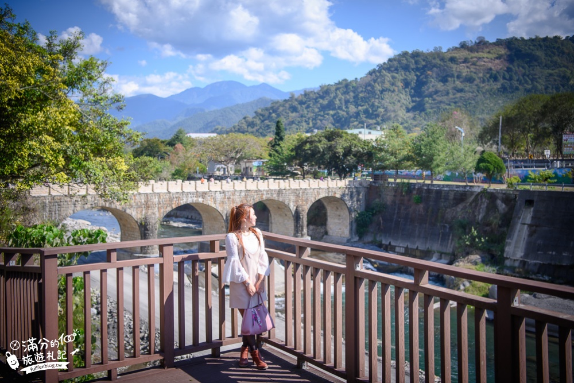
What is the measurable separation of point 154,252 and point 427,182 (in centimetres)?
1941

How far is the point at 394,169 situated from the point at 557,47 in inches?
2492

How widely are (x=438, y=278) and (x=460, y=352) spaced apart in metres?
18.3

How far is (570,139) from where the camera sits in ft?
92.8

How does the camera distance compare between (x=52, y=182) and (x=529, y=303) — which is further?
(x=529, y=303)

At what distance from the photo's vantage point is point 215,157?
43625mm

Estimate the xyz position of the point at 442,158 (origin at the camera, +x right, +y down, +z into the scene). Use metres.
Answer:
(8.86, -1.86, 27.66)

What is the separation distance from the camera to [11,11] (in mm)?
9719

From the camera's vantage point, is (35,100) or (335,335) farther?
(35,100)

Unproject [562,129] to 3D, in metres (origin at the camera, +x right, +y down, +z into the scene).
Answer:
(17.10, -3.85, 30.20)

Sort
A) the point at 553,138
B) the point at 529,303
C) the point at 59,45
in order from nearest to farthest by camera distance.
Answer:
the point at 59,45 → the point at 529,303 → the point at 553,138

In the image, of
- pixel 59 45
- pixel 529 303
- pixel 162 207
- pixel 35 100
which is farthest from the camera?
pixel 162 207

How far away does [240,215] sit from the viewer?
10.7 feet

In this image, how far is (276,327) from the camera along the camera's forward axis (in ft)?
39.8

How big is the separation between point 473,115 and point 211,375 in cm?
6772

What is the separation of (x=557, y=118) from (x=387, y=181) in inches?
457

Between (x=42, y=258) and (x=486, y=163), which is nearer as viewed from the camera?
(x=42, y=258)

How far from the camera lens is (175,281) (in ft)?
53.9

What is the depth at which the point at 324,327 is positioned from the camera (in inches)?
130

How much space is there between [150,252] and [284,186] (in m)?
9.09

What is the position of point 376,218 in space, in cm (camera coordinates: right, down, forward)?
(522, 157, 2825)

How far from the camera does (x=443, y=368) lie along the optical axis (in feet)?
8.31

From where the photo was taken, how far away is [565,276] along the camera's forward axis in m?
17.7
